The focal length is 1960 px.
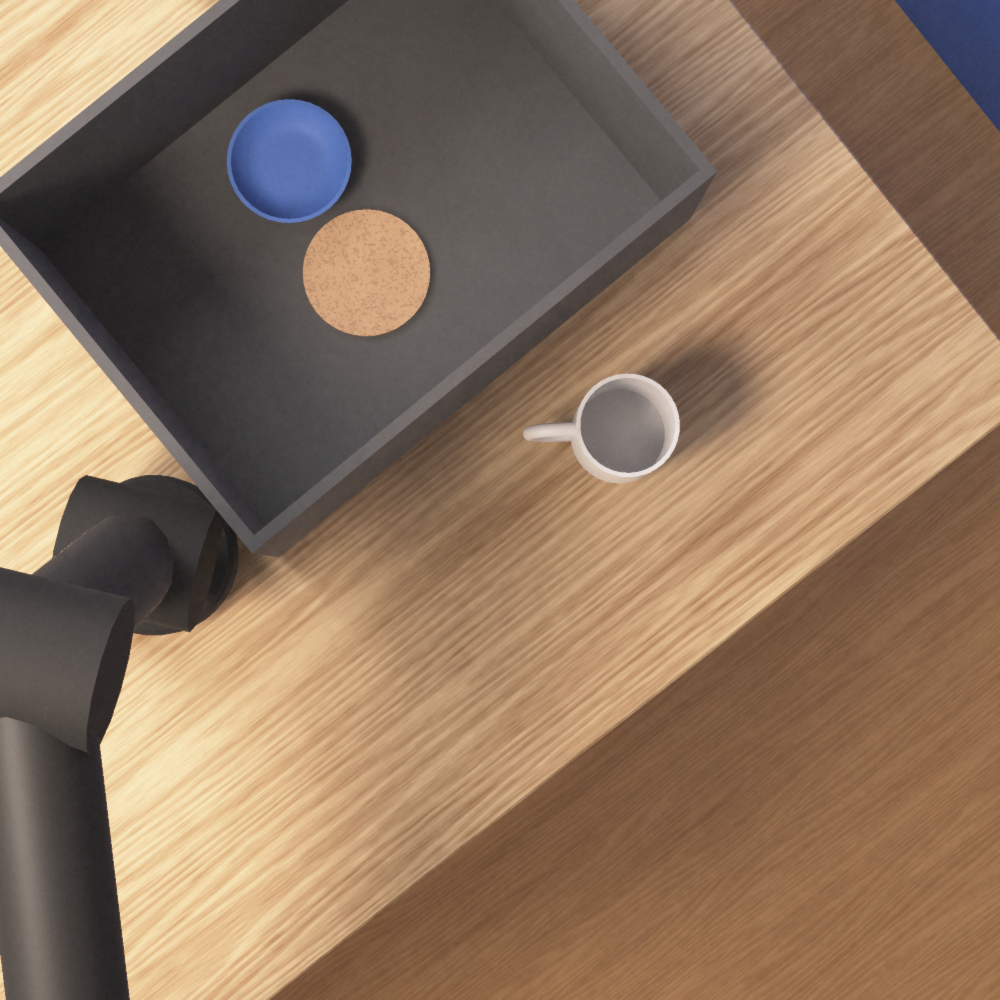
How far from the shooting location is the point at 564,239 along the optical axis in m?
1.470

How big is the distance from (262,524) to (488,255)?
0.264 metres

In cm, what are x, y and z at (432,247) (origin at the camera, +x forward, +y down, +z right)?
(146.9, -19.0, -5.1)

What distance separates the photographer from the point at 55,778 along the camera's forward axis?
106.9 cm

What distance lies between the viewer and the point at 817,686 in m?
2.119

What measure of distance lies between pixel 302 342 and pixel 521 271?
173 mm

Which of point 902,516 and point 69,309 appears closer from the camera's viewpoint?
point 69,309

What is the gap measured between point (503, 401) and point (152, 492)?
27.5cm

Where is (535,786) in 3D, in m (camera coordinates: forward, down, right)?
(1.455, 0.213, 0.026)

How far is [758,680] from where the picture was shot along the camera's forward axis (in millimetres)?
2119

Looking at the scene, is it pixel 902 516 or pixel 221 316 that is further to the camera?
pixel 902 516

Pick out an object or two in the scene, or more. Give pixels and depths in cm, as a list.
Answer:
- coaster (366,273): 146.4 cm
- mug (618,428): 146.3 cm

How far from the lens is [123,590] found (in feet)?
3.908

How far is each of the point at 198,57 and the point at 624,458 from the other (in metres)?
0.422

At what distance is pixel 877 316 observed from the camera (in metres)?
1.473

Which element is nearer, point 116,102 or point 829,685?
point 116,102

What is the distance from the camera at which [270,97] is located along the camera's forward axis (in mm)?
1473

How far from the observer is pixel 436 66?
147.5 cm
